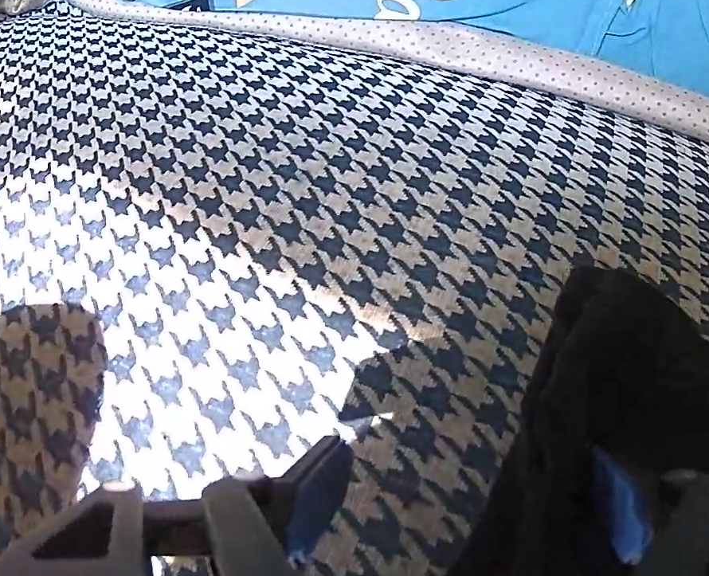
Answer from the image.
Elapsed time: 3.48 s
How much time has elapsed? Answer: The elapsed time is 3.48 s.
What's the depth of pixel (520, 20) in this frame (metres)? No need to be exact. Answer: Roughly 0.44 m from the viewpoint.
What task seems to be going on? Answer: The gripper seems to be handling a dark cloth item on the patterned fabric.
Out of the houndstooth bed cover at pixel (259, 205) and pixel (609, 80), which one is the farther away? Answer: Probably pixel (609, 80).
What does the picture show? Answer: A gripper is over a black and pale houndstooth fabric with a patch of bright sunlight, a dark cloth item on the right and blue fabric at the top.
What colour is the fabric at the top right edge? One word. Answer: Blue
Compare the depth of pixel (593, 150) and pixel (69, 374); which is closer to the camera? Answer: It's pixel (69, 374).
